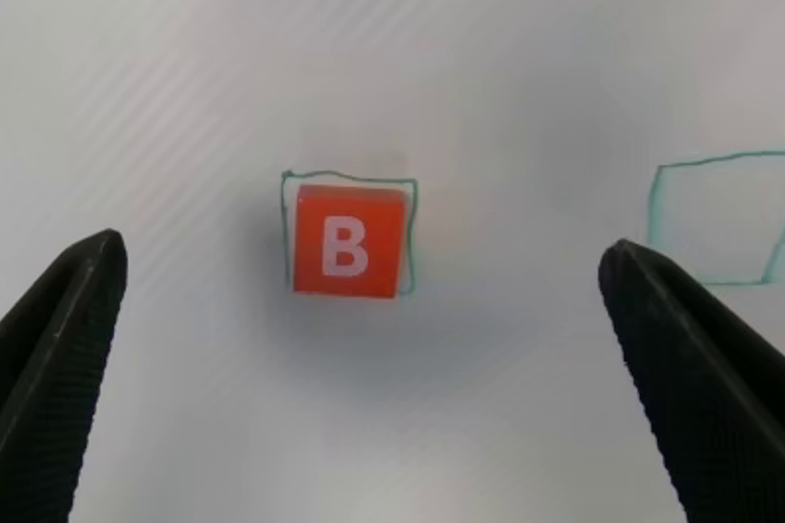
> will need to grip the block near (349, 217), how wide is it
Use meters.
0.030 m
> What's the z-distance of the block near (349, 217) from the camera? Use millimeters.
177 mm
